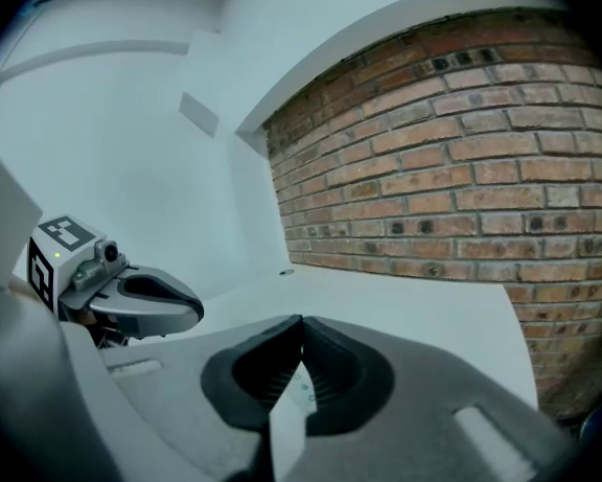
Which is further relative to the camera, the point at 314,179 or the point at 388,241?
the point at 314,179

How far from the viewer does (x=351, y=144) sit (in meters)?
0.431

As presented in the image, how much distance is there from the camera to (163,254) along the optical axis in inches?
19.51

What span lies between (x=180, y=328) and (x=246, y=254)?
1.845ft

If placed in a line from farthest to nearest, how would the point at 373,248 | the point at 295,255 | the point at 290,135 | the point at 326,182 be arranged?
the point at 295,255
the point at 290,135
the point at 326,182
the point at 373,248

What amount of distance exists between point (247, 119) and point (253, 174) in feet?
0.777

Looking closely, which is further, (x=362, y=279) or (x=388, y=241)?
(x=362, y=279)

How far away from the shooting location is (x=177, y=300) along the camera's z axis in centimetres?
12.3

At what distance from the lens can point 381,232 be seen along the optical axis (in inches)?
17.37

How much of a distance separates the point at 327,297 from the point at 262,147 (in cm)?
71.6

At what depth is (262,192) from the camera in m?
0.705

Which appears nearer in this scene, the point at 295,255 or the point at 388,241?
the point at 388,241

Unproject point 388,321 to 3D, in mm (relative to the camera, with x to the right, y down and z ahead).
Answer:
(179, 165, 281)

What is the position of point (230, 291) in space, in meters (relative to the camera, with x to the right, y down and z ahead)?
(-0.279, 0.200, 0.579)

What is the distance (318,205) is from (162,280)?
0.526m

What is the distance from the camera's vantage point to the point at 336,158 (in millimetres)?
481

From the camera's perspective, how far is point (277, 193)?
0.732m

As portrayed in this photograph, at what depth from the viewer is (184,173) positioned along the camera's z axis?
56.9 cm

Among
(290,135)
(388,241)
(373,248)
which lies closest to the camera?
(388,241)

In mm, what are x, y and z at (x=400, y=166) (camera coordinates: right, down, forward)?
(265, -196, 356)

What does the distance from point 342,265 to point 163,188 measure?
79.5cm

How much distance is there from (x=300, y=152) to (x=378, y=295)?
1.860ft

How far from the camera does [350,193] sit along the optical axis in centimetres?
48.1
